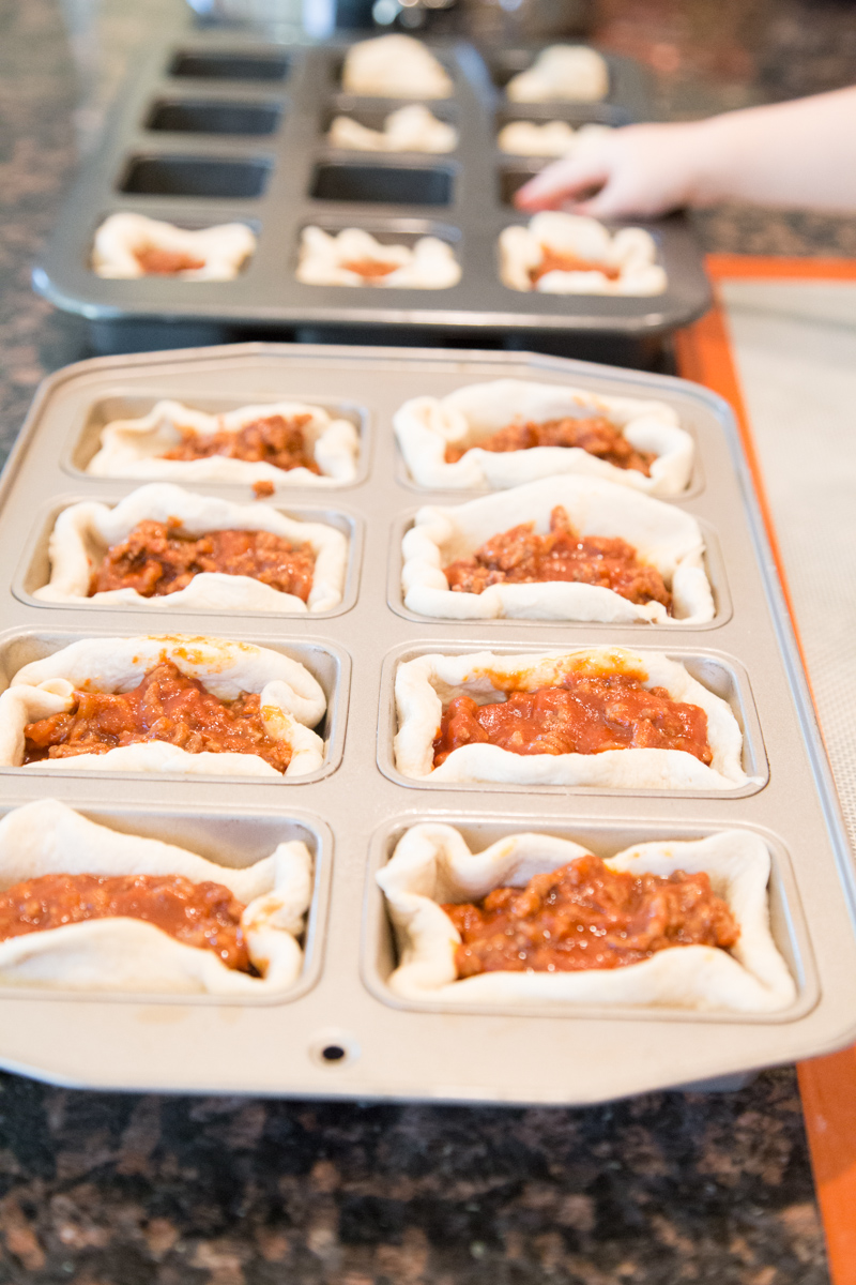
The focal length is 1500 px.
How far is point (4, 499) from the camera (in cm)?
49.0
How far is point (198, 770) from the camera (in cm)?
42.0
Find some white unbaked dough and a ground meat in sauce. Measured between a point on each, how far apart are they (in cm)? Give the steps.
White unbaked dough: pixel (647, 981), depth ≈ 38.0 cm
Ground meat in sauce: pixel (590, 920), depth ≈ 39.9 cm
Offset in the image plane ≈ 1.7 cm
Depth offset = 39.9 - 38.0 = 1.9 cm
Straight-line distance = √(offset in the image plane² + depth offset²) = √(1.7² + 1.9²) = 2.5 cm
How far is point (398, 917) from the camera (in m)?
0.397
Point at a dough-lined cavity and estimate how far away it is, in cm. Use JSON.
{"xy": [559, 769], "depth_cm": 42.2}
